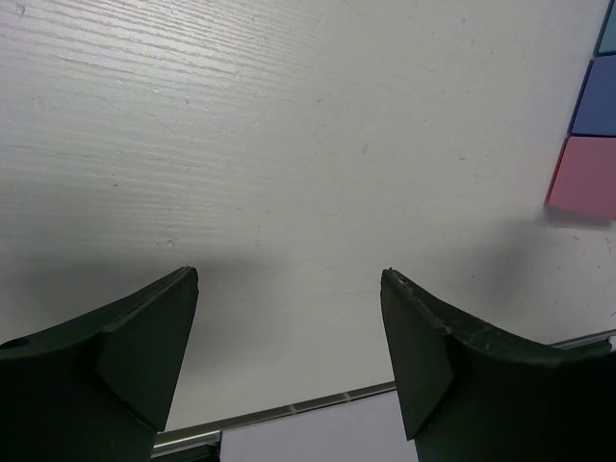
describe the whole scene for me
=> two black gripper fingers reach in from the bottom corners over a pale grey surface with faint grain lines and a few specks. at the right edge there's a row of coloured blocky shapes, including a blue one and a pinkish-red one. a dark strip runs along the near edge of the surface, with a plain pale area beyond it.
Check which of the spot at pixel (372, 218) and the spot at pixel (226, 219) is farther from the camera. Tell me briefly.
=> The spot at pixel (372, 218) sits farther back.
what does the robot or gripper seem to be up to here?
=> it's hovering over a mostly empty surface with its jaws open and nothing between them, so the exact task isn't clear.
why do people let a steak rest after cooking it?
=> resting helps the meat hold on to more of its juices when you cut it.
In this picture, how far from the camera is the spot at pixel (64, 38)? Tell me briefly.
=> Approximately 16.9 cm.
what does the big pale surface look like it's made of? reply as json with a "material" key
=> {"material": "wood or wood-look laminate"}
